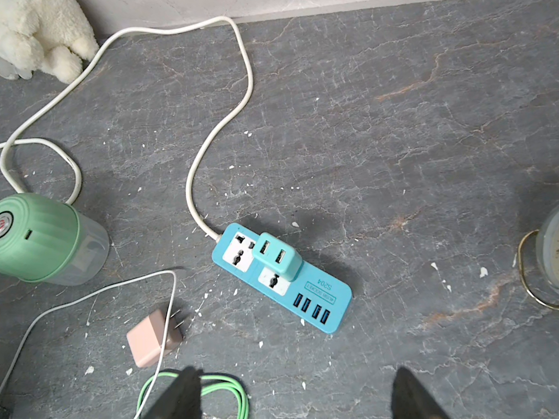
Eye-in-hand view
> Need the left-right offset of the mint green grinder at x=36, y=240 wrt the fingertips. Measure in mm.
left by 272 mm
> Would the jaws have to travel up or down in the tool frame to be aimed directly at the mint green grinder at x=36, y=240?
down
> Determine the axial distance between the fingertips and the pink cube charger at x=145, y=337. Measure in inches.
7.2 in
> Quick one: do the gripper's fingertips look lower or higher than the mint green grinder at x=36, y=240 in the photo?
lower
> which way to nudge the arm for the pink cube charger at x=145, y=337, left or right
left
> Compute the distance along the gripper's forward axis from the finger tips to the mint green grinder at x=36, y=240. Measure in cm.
21.3 cm
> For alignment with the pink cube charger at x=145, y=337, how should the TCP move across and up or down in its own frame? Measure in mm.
left by 168 mm, then down by 193 mm
